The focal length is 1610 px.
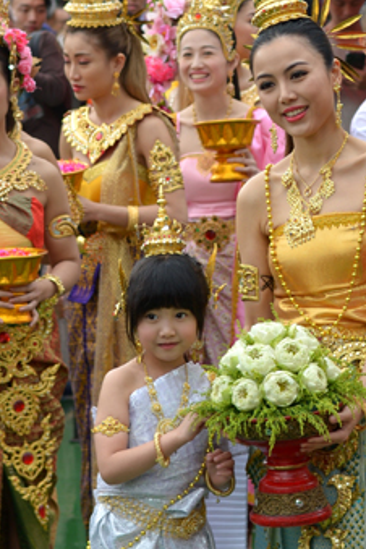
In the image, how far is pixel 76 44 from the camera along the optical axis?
17.3 feet

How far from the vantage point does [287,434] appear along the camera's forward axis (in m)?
3.32

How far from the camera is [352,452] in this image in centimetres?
352

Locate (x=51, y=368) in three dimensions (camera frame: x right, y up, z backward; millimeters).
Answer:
(-383, -272, -4688)

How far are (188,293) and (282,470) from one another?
0.53m

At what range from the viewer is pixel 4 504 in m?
4.66

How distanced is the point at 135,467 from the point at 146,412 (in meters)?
0.16

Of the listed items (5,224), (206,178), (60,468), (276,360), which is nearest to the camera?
(276,360)

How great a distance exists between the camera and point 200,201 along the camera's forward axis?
18.6 feet

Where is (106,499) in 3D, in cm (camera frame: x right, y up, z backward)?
(-18, -52, -375)

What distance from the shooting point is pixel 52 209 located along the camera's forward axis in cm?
474

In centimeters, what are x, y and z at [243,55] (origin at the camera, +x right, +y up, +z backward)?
(25, 91, -671)

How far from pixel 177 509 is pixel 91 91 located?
202 cm

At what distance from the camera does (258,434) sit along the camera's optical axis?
331 cm

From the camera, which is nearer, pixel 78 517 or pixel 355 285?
pixel 355 285

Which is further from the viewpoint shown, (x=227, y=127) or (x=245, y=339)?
(x=227, y=127)

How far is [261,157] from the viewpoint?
19.4 ft

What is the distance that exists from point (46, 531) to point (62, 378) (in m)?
0.45

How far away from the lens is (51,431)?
470 cm

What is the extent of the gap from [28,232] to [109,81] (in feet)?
2.93

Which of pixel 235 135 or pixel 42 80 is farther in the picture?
pixel 42 80

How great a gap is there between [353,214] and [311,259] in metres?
0.14

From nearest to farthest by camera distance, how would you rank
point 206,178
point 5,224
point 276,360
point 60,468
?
point 276,360, point 5,224, point 206,178, point 60,468
